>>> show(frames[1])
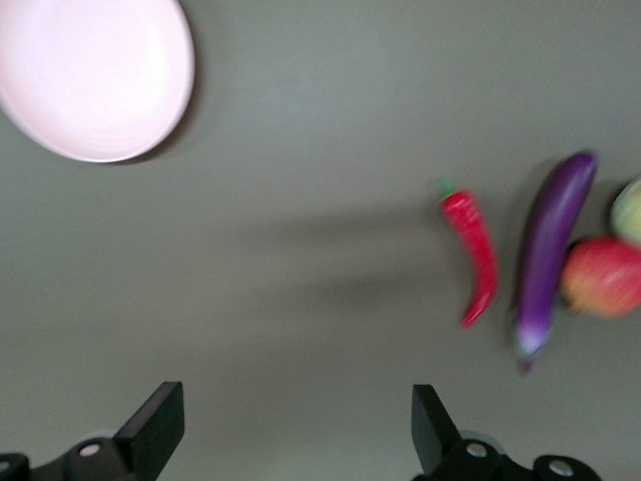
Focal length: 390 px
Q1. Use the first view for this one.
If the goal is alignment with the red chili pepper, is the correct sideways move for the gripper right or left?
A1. right

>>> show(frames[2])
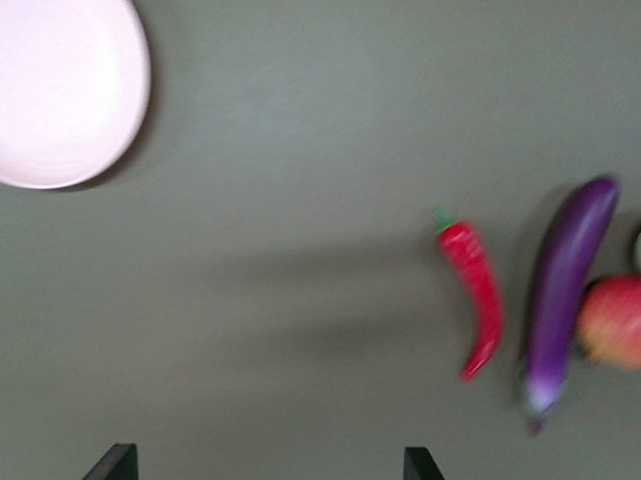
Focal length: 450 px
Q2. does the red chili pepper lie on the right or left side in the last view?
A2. right

